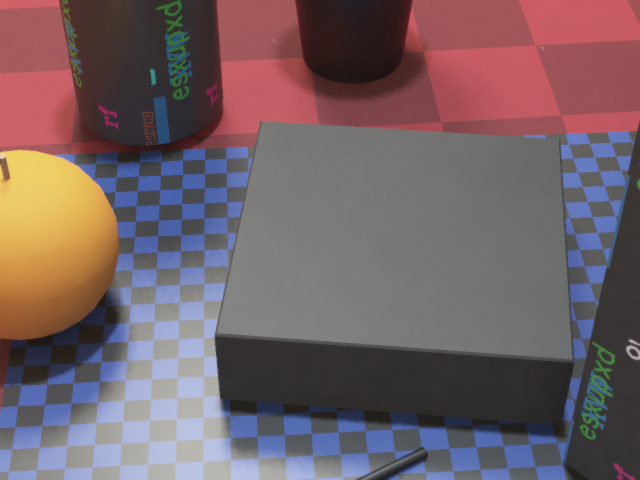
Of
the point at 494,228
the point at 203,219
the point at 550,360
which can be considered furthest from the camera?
the point at 203,219

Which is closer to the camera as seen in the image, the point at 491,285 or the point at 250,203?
the point at 491,285

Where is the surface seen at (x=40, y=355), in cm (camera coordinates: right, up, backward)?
(-10.6, -4.4, -47.3)

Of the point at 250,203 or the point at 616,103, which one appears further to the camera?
the point at 616,103

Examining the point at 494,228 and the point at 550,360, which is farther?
the point at 494,228

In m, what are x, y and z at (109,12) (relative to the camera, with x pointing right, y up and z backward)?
(-0.086, 0.093, -0.507)

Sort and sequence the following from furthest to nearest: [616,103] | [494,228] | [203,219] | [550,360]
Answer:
[616,103], [203,219], [494,228], [550,360]

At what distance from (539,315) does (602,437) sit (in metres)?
0.049

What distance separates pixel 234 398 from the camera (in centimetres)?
45.6

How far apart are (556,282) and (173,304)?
150mm

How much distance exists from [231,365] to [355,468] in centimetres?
5.7

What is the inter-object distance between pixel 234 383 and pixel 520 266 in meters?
0.113

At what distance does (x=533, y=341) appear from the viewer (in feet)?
1.411

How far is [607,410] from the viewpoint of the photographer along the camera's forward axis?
0.404 m

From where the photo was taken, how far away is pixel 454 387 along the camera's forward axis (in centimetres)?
43.9

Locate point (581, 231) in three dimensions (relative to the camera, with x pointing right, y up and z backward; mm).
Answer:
(110, 4, -523)

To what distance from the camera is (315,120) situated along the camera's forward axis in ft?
1.898

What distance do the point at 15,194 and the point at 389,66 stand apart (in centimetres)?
22.3

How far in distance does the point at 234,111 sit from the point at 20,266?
0.176 m

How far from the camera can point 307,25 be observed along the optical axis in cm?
58.5

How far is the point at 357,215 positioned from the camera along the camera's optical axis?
477mm

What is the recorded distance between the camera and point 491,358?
427 mm

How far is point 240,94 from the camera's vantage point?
59.3 centimetres
